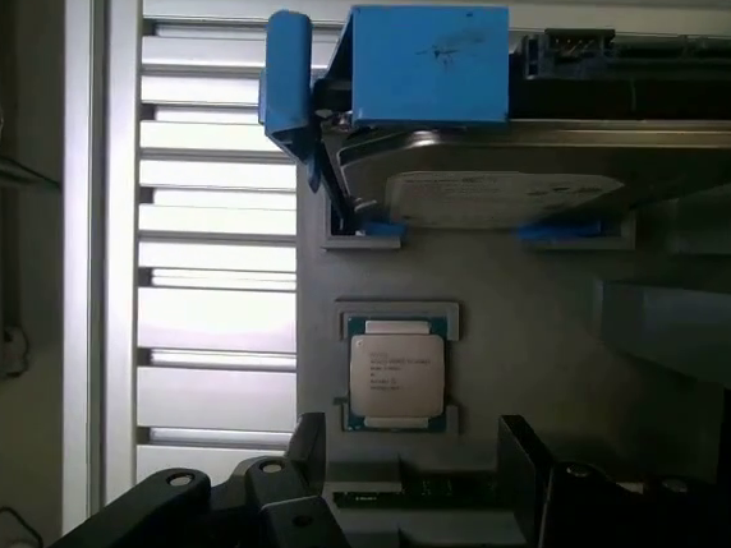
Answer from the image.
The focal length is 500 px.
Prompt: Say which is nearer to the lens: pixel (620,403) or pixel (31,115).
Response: pixel (620,403)

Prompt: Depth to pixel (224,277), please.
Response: 24.5cm

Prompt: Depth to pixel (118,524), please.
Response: 8.0cm

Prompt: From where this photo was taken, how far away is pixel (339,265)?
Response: 23.8cm

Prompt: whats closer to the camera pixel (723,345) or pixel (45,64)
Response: pixel (723,345)

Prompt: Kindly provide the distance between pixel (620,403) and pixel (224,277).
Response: 19.9cm

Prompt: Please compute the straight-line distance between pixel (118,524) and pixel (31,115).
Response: 122.3cm

